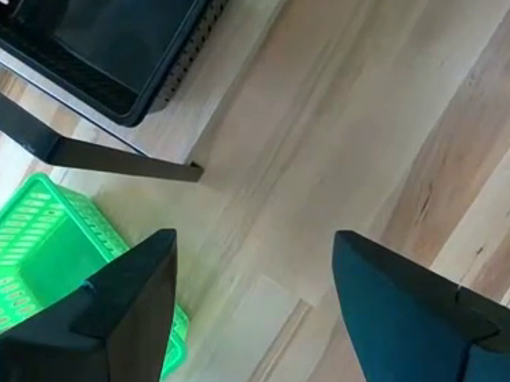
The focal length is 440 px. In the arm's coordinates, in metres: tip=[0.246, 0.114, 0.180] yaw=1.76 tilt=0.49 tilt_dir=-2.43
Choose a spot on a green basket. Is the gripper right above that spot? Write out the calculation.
Green basket: pixel (49, 239)
Going straight down, the gripper lands at: (314, 222)
Error right in the picture ≈ -0.203 m
Error up in the picture ≈ -0.015 m
Picture right, in the arm's axes = (cos(yaw), sin(yaw)) = (cos(1.76), sin(1.76)) = (-0.188, 0.982)
Picture up, in the arm's axes = (-sin(yaw), cos(yaw)) = (-0.982, -0.188)
Move = error right × picture right + error up × picture up = -0.203 × (-0.188, 0.982) + (-0.015) × (-0.982, -0.188) = (0.053, -0.197) m
New position = tip + move = (0.246, 0.114) + (0.053, -0.197) = (0.299, -0.083) m
Distance to move = √(0.053² + (-0.197)²) = 0.204 m
Lined up (within 0.02 m)? 0.204 ≥ 0.02, so no
